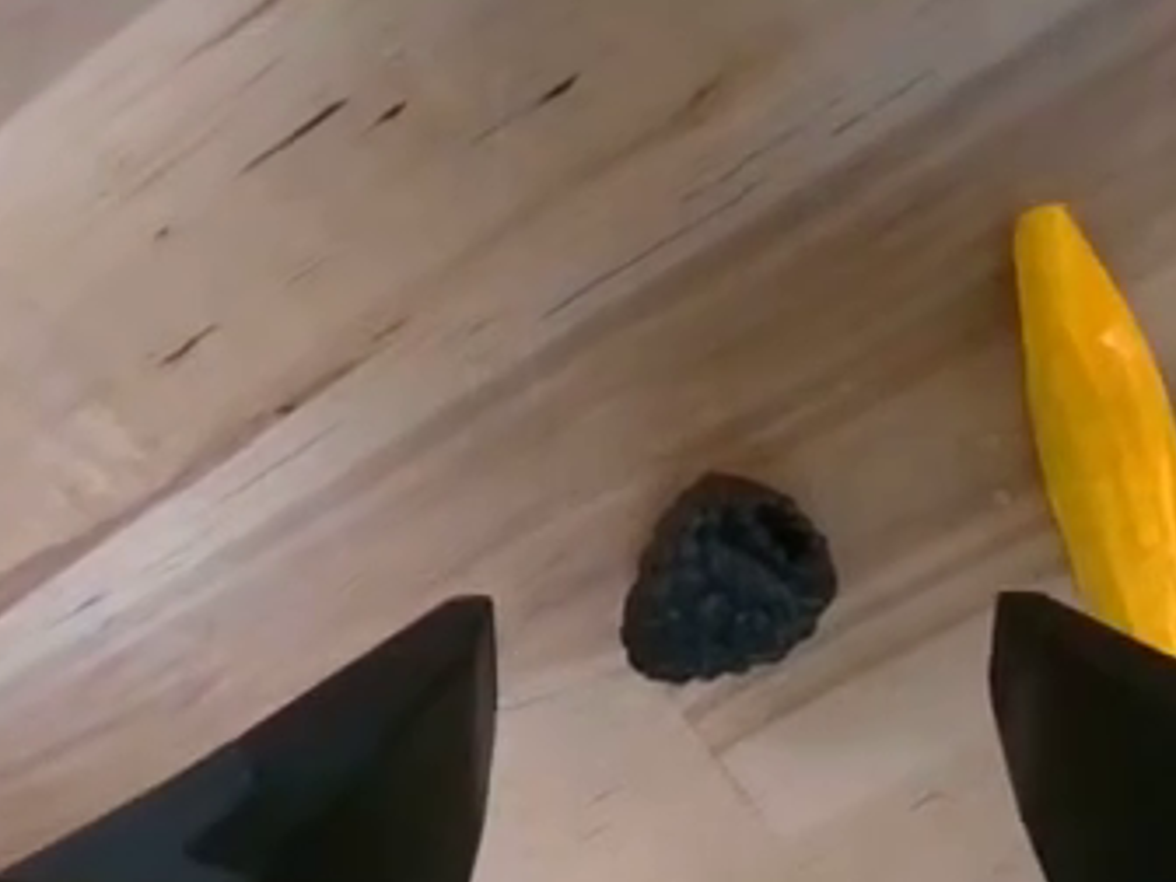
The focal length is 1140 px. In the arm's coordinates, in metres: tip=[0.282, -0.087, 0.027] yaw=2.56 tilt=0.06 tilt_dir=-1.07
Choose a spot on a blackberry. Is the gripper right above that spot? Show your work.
Blackberry: pixel (729, 579)
Going straight down, the gripper lands at: (758, 551)
Gap right in the picture ~ -0.004 m
Gap up in the picture ~ -0.004 m
Picture right, in the arm's axes = (cos(yaw), sin(yaw)) = (cos(2.56), sin(2.56)) = (-0.836, 0.549)
Picture up, in the arm's axes = (-sin(yaw), cos(yaw)) = (-0.549, -0.836)
Move = gap right * picture right + gap up * picture up = -0.004 * (-0.836, 0.549) + (-0.004) * (-0.549, -0.836) = (0.006, 0.001) m
New position = tip + move = (0.282, -0.087) + (0.006, 0.001) = (0.288, -0.086) m
Length of the move = sqrt(0.006**2 + 0.001**2) = 0.006 m
Lined up (within 0.02 m)? 0.006 < 0.02, so yes
